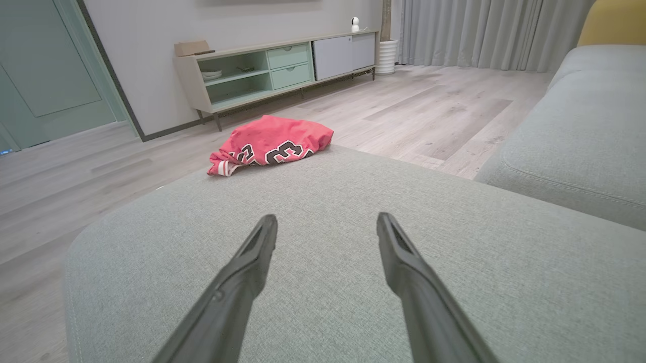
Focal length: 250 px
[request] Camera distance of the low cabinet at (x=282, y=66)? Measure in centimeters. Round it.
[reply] Maybe 200 cm.
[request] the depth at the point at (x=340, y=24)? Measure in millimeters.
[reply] That's 2659 mm.
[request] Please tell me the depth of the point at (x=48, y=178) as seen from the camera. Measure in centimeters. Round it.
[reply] About 148 cm from the camera.
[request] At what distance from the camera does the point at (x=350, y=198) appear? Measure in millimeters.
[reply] The depth is 326 mm.
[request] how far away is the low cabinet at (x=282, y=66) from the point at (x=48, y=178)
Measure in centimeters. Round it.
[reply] 177 cm
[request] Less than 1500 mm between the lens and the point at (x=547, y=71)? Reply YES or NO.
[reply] NO
